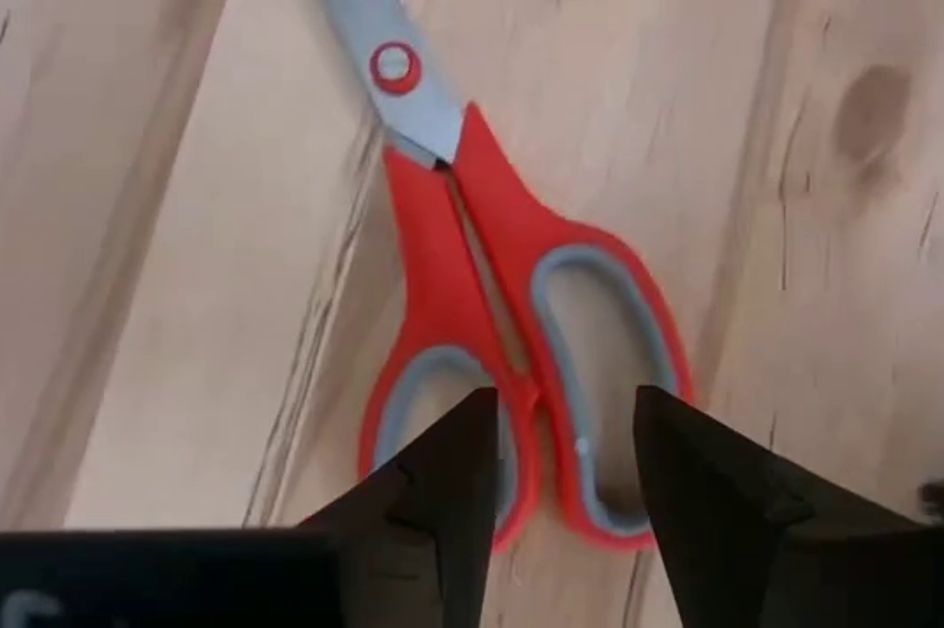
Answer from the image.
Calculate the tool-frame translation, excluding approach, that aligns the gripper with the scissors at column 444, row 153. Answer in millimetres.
27 millimetres left; 44 millimetres up

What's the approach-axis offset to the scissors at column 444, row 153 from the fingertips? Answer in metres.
about 0.036 metres

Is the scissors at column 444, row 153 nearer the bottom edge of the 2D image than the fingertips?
no

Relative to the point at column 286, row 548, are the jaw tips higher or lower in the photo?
higher

